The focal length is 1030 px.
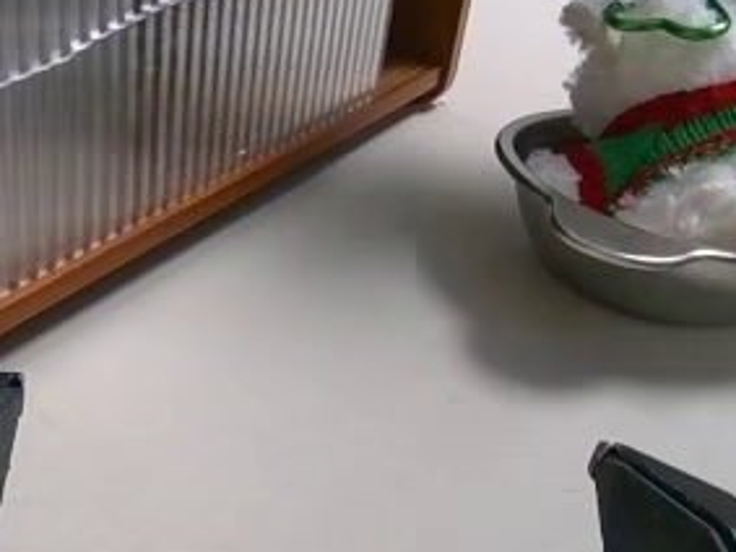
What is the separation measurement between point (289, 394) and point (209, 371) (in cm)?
2.7

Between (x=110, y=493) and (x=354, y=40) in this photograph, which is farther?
(x=354, y=40)

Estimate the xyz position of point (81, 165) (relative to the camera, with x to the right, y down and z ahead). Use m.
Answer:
(-0.090, -0.035, 0.316)

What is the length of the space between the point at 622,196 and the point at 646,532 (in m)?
0.296

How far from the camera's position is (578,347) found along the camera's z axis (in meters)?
0.363

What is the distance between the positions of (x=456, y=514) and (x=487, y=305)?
10.6 centimetres

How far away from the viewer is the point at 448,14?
51.2cm

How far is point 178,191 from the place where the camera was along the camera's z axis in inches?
14.50

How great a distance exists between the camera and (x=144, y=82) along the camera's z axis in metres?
0.328

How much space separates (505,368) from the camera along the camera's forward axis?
0.348 m

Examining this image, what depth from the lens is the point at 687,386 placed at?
35.8 centimetres

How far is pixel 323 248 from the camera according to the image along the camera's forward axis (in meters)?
0.396

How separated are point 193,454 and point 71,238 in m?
0.086

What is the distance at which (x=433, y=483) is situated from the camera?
0.297 metres

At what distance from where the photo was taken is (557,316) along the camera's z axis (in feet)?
1.237

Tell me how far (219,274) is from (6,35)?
0.129m

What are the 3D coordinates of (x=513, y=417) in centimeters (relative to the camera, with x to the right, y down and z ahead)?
(4.5, 4.5, 32.7)

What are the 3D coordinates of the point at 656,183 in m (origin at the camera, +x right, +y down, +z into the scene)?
(0.101, -0.032, 0.378)

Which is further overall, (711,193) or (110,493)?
(711,193)

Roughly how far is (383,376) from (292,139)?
0.134m
